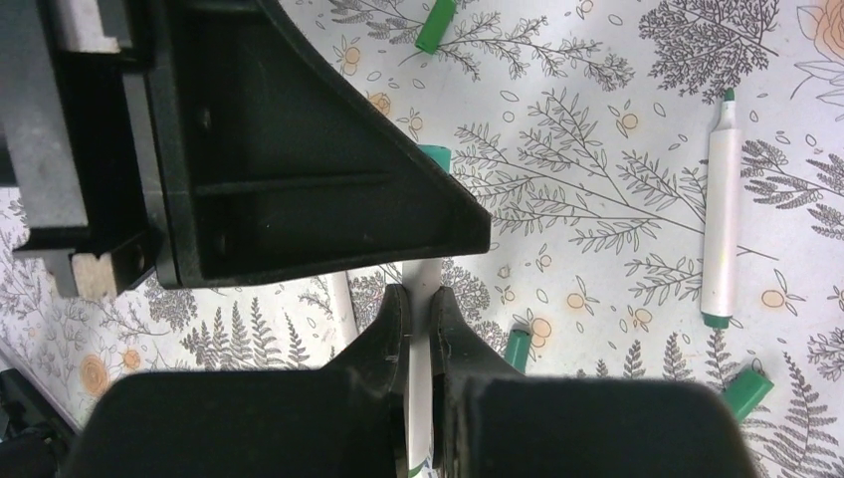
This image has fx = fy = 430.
1. If you stretched a string from the green cap at 745,392 straight to the white pen at 725,138, how long would it be?
~11.9 centimeters
2. How far back from the lens is the green cap at 745,392?
~20.0 centimeters
3. Let me know the length of the white pen at 725,138.
~11.1 centimeters
4. i need the depth for the white pen at 725,138
~19.5 centimeters
